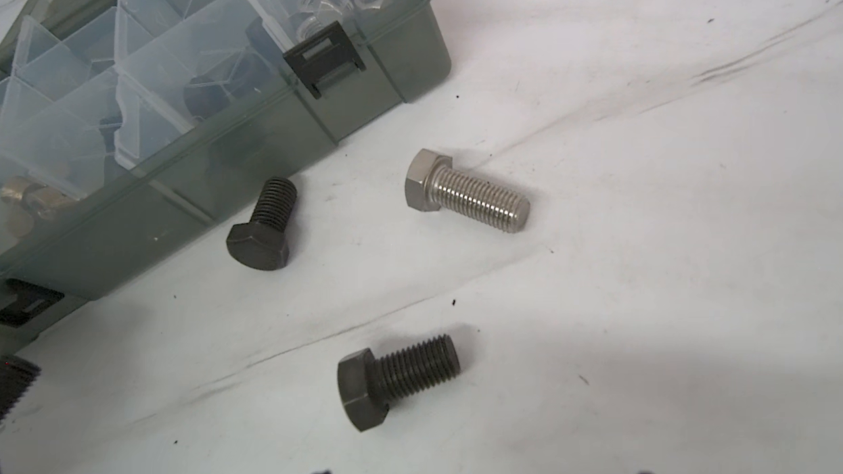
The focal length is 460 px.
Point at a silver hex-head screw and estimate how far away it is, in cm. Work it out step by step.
Location: (466, 193)
Opposite edges: (406, 175), (530, 207)
Apparent span = √((530 − 406)² + (207 − 175)²) = 128 px
Actual span ≈ 5.2 cm
Distance = focal length × actual span / apparent span = 460 × 5.2 / 128 = 18.7 cm
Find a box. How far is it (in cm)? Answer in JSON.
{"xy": [264, 143], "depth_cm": 21.2}
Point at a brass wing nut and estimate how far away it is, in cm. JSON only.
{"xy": [30, 196], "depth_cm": 24.8}
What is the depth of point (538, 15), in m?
0.236
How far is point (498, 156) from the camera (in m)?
0.205
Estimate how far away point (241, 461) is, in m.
0.180
